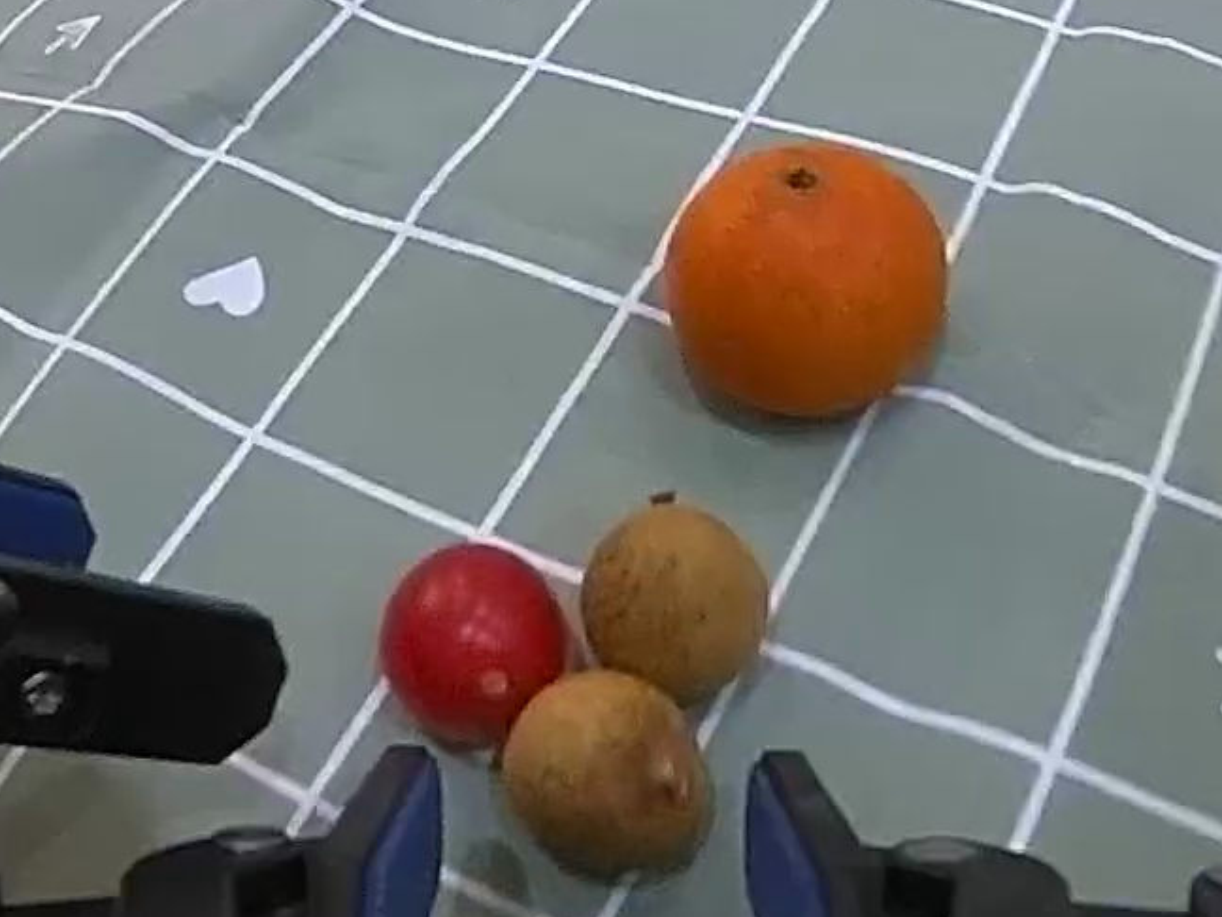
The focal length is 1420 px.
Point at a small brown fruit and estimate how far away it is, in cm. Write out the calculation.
Location: (602, 763)
Edge pixels: (533, 700), (690, 857)
Span in pixels = √((690 - 533)² + (857 - 700)²) = 222 px
Real span ≈ 2.9 cm
Distance from the camera = focal length × real span / span in pixels = 1420 × 2.9 / 222 = 18.5 cm
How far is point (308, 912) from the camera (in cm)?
9.8
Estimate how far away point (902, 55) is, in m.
0.272
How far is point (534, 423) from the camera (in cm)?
23.5
